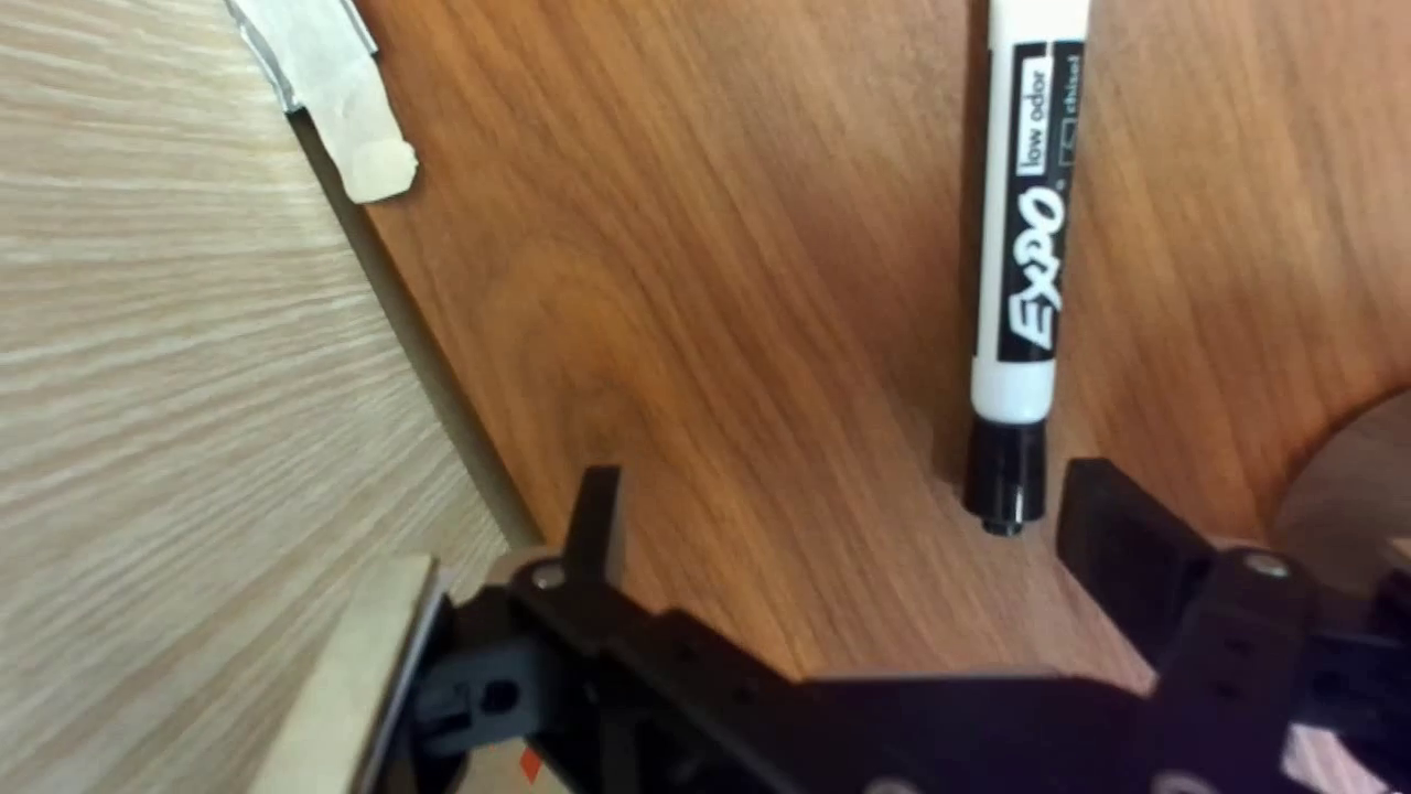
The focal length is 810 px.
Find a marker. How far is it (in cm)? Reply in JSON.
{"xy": [1024, 220], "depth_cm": 17.0}
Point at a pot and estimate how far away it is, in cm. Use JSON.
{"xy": [1352, 486], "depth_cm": 16.6}
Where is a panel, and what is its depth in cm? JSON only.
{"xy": [211, 286], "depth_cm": 15.5}
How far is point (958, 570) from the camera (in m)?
0.204
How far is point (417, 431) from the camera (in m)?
0.200
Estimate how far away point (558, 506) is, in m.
0.215
